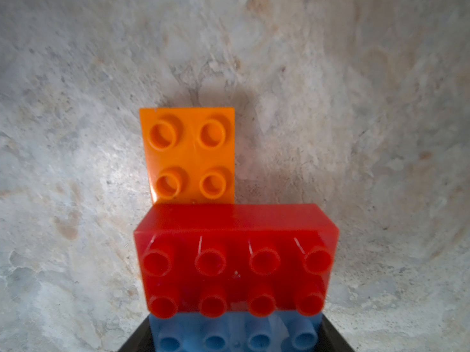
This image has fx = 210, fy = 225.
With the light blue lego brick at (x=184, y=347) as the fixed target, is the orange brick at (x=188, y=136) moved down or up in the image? down
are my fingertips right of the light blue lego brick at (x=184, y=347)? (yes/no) yes
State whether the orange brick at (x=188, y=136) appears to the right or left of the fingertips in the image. left
